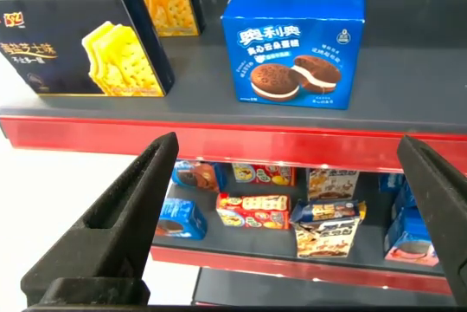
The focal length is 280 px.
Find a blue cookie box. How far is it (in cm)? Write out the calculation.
Position in the image: (293, 52)
Edges: (228, 54), (357, 54)
Apparent size = 357 - 228 = 129 px
Real size ≈ 10.8 cm
Distance from the camera = focal length × real size / apparent size = 280 × 10.8 / 129 = 23.4 cm
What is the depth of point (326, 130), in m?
0.27
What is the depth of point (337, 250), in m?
0.55
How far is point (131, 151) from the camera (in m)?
0.31
